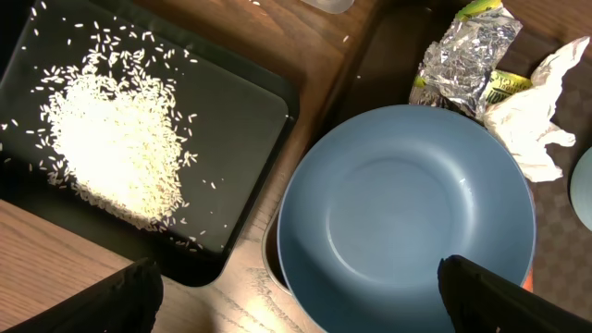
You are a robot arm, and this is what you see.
<question>The yellow-green wrapper @ (504, 83) — depth?
[A] 12.5 centimetres [B] 26.0 centimetres</question>
<answer>B</answer>
<question>The black tray @ (250, 111) — depth?
[A] 27.2 centimetres [B] 163.3 centimetres [C] 89.8 centimetres [D] 49.4 centimetres</question>
<answer>A</answer>
<question>The spot at (396, 190) — depth?
[A] 27.6 centimetres [B] 8.8 centimetres [C] 49.0 centimetres [D] 15.6 centimetres</question>
<answer>A</answer>
